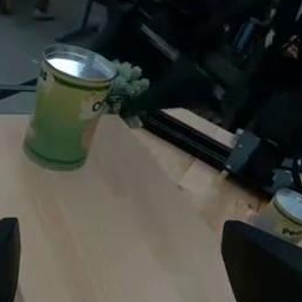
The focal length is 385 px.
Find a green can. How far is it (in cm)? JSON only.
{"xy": [66, 108], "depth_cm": 32.9}
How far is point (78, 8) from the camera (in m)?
4.239
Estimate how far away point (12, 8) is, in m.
3.668
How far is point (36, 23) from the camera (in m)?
3.588
